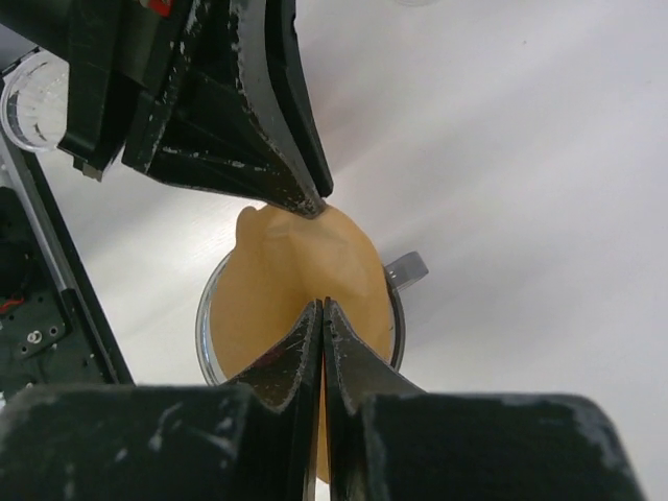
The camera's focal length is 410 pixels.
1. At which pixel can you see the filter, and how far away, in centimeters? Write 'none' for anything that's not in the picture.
[287, 271], 19.9 cm
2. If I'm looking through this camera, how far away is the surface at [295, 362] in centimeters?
Approximately 8.8 cm.
